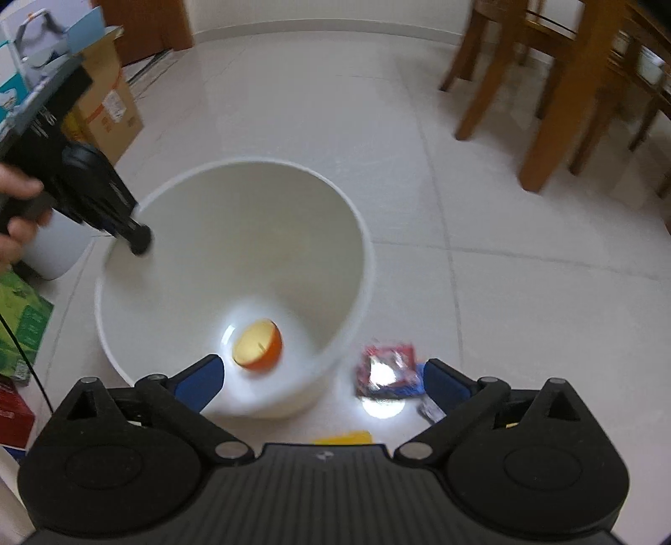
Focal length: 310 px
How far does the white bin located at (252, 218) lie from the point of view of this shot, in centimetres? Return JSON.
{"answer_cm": 35.5}
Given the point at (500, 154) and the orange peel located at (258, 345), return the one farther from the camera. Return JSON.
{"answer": "point at (500, 154)"}
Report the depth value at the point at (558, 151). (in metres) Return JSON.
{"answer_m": 0.514}
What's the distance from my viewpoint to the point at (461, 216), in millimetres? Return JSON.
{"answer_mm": 593}
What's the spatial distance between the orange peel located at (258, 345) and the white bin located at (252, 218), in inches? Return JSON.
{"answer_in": 6.5}
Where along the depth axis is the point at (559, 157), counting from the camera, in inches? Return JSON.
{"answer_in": 20.8}
